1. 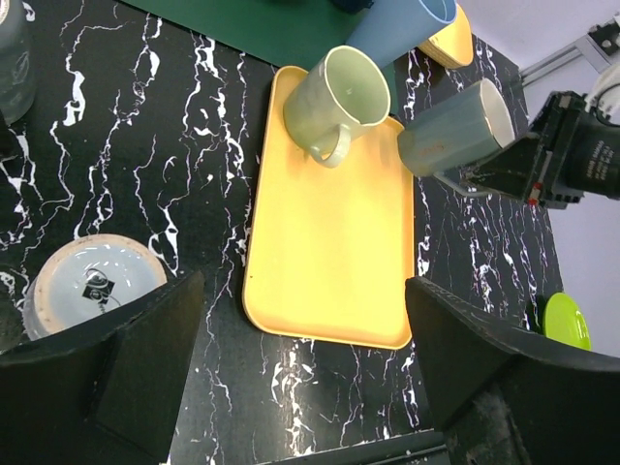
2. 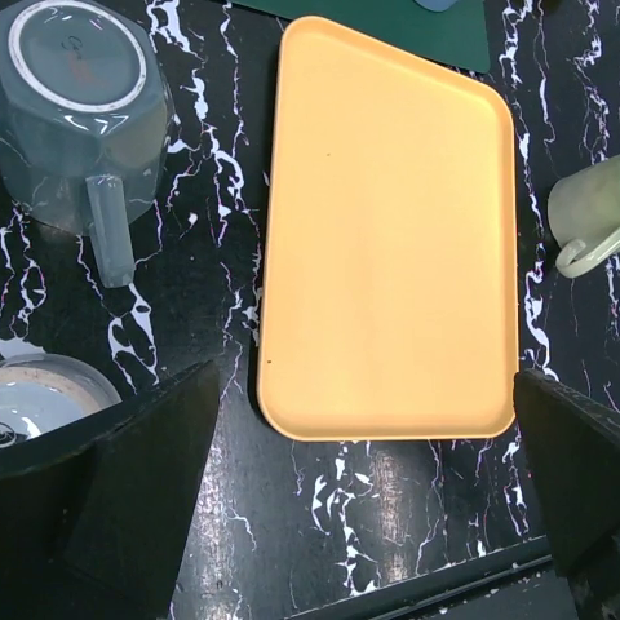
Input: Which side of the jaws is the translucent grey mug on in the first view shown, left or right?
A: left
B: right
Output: B: right
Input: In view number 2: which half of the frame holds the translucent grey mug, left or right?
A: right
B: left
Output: B: left
